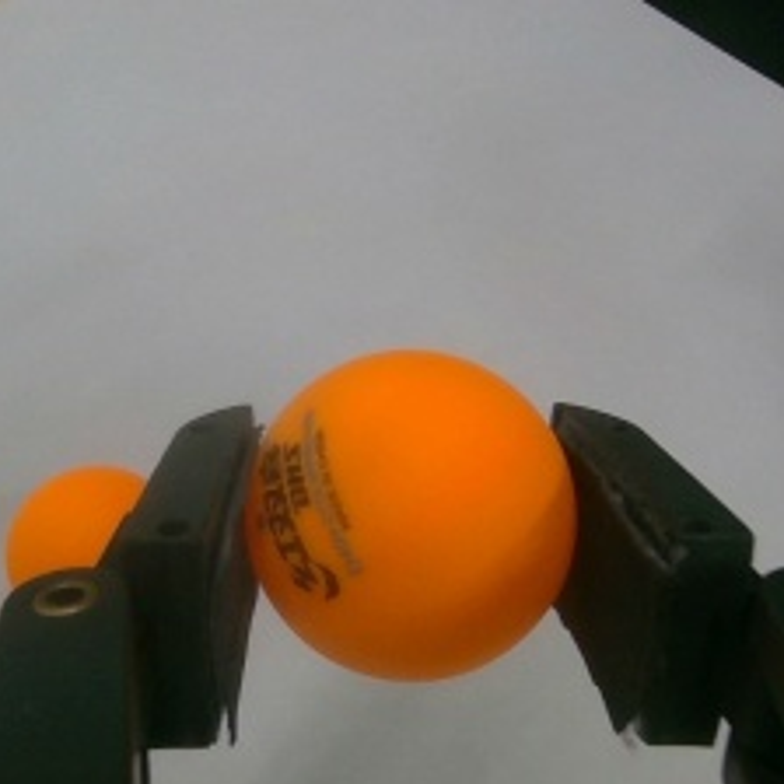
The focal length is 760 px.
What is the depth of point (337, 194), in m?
0.30
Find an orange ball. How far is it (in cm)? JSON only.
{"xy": [414, 495], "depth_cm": 6.9}
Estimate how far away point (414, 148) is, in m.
0.33
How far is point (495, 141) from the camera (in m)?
0.34
